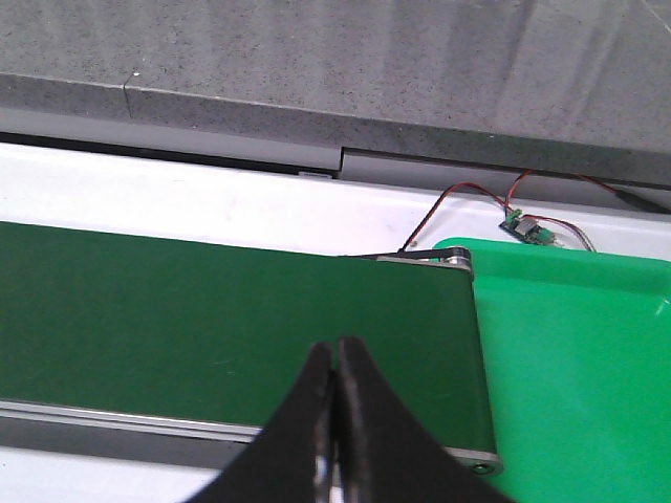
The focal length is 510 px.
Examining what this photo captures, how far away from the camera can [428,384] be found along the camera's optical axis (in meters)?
0.342

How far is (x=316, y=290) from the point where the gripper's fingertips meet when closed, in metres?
0.273

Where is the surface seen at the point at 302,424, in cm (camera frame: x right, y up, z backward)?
(-0.4, -2.8, -7.8)

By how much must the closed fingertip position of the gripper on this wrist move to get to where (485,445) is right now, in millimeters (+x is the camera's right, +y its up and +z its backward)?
(90, -93, -198)

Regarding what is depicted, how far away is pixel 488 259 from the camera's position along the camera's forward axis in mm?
493

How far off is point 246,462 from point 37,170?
59.2 cm

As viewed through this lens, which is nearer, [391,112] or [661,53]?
[391,112]

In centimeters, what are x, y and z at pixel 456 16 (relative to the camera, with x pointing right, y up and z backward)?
(17.7, 31.6, -73.7)

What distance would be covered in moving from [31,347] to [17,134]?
0.362 meters

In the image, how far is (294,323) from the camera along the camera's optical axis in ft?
1.204

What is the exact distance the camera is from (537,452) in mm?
377

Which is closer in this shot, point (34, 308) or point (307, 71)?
point (34, 308)

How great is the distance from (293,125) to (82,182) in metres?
0.234

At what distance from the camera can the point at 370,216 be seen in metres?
0.556

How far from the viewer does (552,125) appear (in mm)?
541

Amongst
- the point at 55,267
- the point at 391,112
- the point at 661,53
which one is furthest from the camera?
the point at 661,53

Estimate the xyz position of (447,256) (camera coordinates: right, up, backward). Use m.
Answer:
(0.096, -0.014, -0.428)

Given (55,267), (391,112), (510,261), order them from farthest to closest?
(391,112) → (510,261) → (55,267)

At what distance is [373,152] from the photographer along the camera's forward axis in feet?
1.882

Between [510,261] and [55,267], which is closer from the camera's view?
[55,267]

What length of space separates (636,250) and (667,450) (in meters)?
0.230

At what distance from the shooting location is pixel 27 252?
1.284 feet

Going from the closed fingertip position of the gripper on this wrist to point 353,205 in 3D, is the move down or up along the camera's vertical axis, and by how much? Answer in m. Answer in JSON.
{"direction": "up", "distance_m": 0.069}

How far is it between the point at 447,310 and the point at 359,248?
151 millimetres

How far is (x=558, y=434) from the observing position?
0.388 meters

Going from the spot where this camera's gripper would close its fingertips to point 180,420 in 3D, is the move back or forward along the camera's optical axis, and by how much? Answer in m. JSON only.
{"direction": "forward", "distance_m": 0.195}

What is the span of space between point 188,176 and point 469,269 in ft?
1.076
